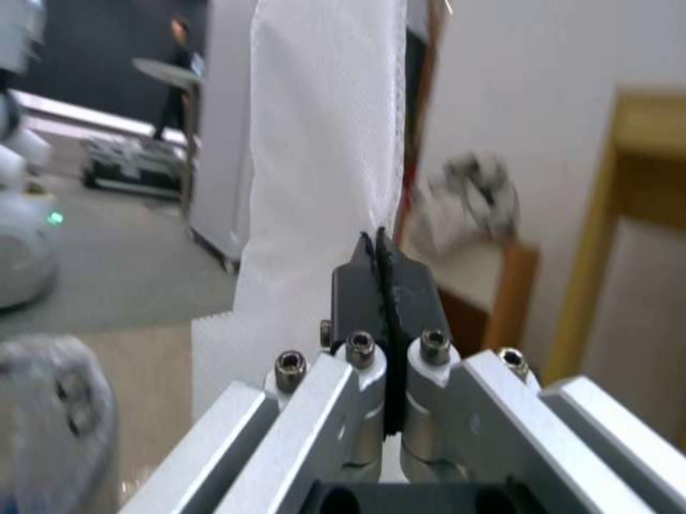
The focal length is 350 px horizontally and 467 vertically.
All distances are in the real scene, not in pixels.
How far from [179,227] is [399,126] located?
7.947 ft

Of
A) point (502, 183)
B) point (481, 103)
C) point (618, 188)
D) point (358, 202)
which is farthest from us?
point (481, 103)

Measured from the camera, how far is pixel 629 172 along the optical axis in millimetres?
904

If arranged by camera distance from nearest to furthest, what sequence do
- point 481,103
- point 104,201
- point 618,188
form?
point 618,188, point 481,103, point 104,201

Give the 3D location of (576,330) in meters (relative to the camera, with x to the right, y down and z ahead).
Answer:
(0.605, 0.139, 0.904)

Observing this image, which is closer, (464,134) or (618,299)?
(618,299)

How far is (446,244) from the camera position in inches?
43.57

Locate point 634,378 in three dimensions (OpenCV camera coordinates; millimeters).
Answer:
(973, 299, 1162)

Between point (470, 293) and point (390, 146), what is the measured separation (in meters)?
1.005

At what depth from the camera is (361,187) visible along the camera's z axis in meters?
0.160

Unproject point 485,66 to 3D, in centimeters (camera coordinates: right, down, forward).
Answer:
(66.0, -67.4, 162.0)

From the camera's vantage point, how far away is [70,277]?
1267 mm

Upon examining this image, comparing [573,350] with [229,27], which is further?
[229,27]

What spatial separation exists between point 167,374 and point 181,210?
2028 mm

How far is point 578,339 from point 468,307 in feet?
0.955

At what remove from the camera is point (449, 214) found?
1139 mm

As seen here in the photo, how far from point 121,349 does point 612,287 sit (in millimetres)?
1585

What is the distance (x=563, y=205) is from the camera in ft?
4.397

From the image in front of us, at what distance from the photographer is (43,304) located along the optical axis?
107.2cm

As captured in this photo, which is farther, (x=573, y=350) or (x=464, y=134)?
(x=464, y=134)

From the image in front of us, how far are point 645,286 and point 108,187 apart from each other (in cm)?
310.6

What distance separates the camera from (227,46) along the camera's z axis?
5.962 feet

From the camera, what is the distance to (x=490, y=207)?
1.088m
